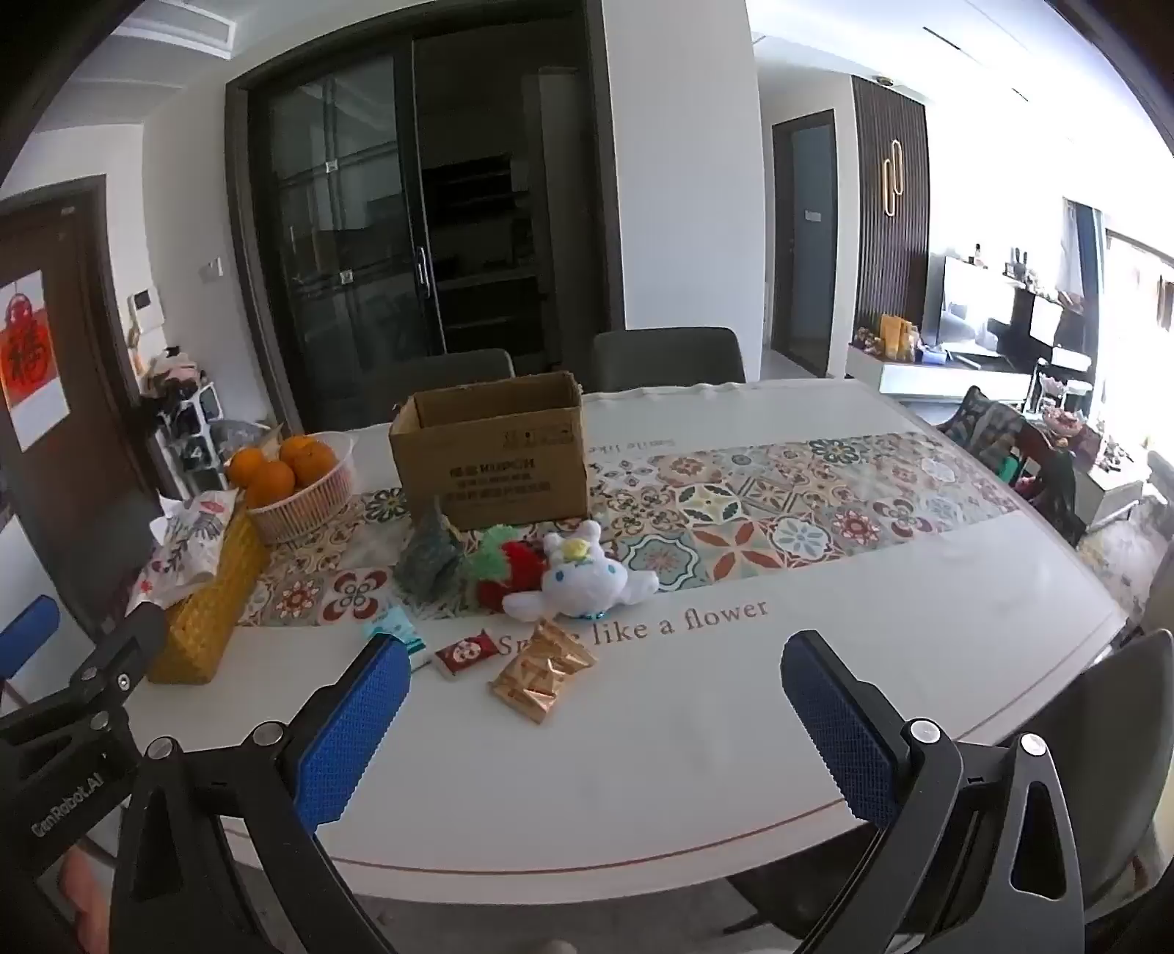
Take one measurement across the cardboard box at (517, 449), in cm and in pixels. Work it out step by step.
True size ≈ 22.9 cm
Opposite edges: (396, 464), (583, 442)
Apparent size = sqrt((583 - 396)^2 + (464 - 442)^2) = 188 px
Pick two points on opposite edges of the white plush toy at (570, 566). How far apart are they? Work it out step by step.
True size ≈ 8.9 cm
Opposite edges: (560, 535), (589, 618)
Apparent size = sqrt((589 - 560)^2 + (618 - 535)^2) = 88 px
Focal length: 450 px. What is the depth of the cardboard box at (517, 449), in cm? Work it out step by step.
Distance = focal length * true size / apparent size = 450 * 22.9 / 188 = 54.8 cm
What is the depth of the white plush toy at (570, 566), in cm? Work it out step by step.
Distance = focal length * true size / apparent size = 450 * 8.9 / 88 = 45.5 cm
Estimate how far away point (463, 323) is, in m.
2.738
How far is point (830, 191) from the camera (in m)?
2.412
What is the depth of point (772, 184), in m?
2.961
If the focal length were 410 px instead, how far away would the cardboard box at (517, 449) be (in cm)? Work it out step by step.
Distance = focal length * true size / apparent size = 410 * 22.9 / 188 = 49.9 cm
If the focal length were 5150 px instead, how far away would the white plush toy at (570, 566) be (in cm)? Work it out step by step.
Distance = focal length * true size / apparent size = 5150 * 8.9 / 88 = 520.9 cm
